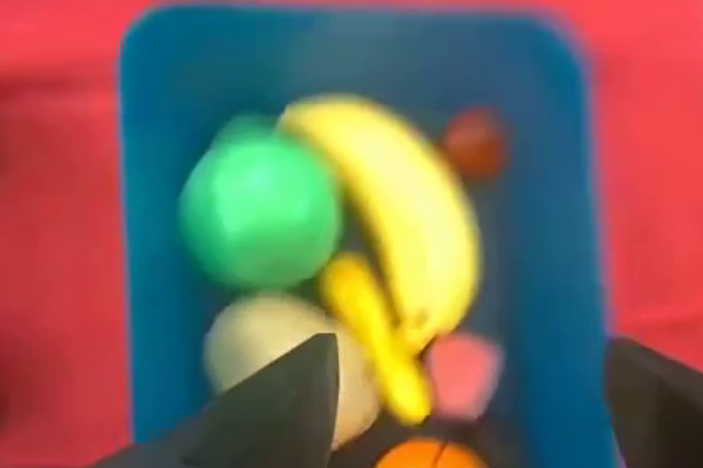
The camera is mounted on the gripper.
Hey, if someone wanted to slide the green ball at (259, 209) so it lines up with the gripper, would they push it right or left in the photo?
right
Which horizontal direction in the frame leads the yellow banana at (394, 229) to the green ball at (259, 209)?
left
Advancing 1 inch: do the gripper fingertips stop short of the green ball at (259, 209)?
yes
